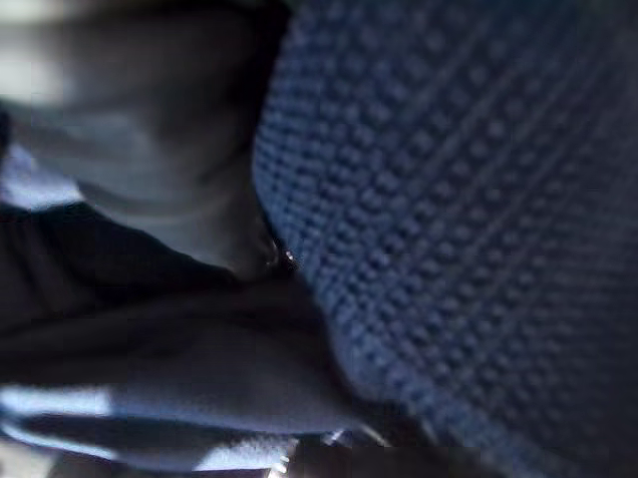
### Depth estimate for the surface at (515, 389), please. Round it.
About 2in.

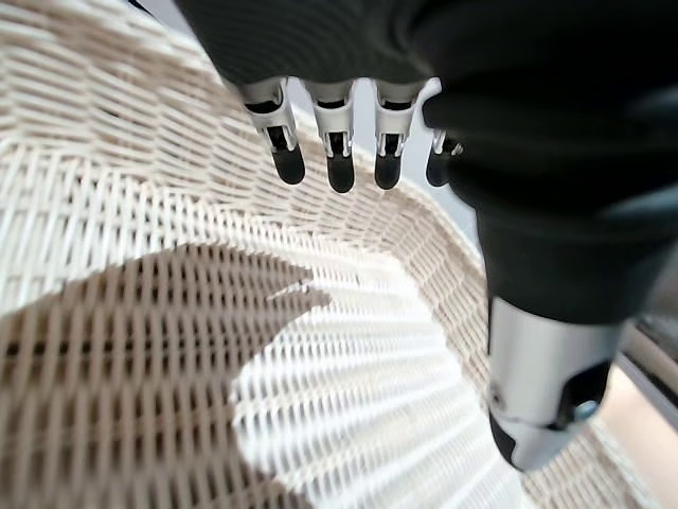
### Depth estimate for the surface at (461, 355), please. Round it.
About 11in.

